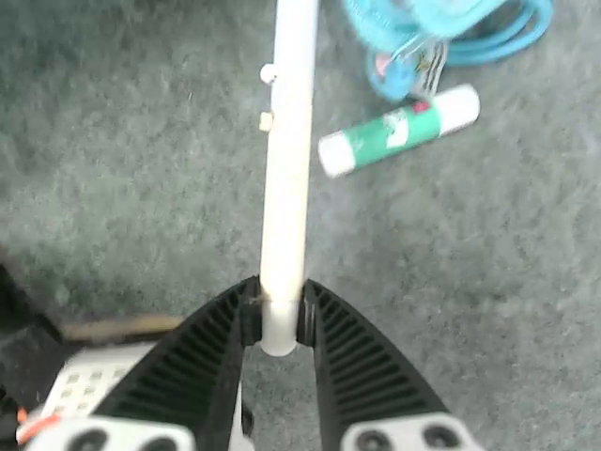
**Question:** Estimate how far from the lens the surface at (193, 405) is. In centimeters, please. Answer in a sentence.
**Answer:** The surface at (193, 405) sits 8.1 cm from the camera.

**Question:** Estimate how far from the lens the white cap at (459, 108) is. In centimeters, please. Answer in a sentence.
**Answer:** The white cap at (459, 108) sits 23.3 cm from the camera.

**Question:** Estimate how far from the lens the slim white pen at (286, 160) is. In centimeters, please. Answer in a sentence.
**Answer:** The slim white pen at (286, 160) sits 12.5 cm from the camera.

**Question:** Estimate how far from the lens the surface at (459, 390) is. In centimeters, please. Answer in a sentence.
**Answer:** The surface at (459, 390) sits 26.1 cm from the camera.

**Question:** Estimate how far from the lens the surface at (371, 113) is. In centimeters, please. Answer in a sentence.
**Answer:** The surface at (371, 113) sits 22.8 cm from the camera.

**Question:** Estimate how far from the lens the surface at (378, 189) is. In centimeters, please. Answer in a sentence.
**Answer:** The surface at (378, 189) sits 23.5 cm from the camera.

